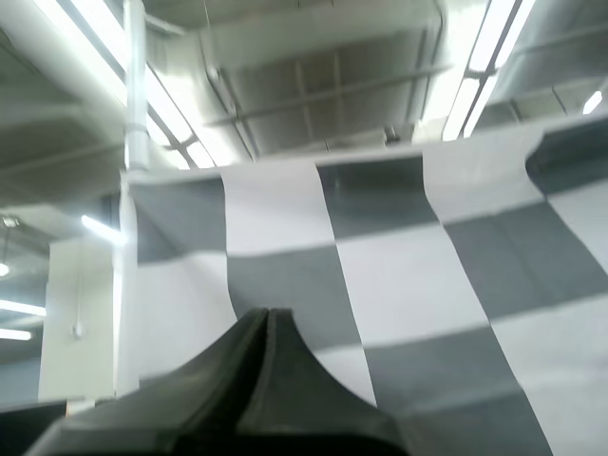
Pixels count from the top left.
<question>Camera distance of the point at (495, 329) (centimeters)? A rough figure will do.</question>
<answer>43cm</answer>
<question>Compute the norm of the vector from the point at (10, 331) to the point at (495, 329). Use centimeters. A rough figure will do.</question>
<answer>488cm</answer>
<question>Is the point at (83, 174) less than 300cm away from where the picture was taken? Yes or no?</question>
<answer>yes</answer>
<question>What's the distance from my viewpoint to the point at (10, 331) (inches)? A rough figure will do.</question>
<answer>151in</answer>
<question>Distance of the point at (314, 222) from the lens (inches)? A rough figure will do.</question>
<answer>20in</answer>
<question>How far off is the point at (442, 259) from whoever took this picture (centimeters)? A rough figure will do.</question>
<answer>48cm</answer>
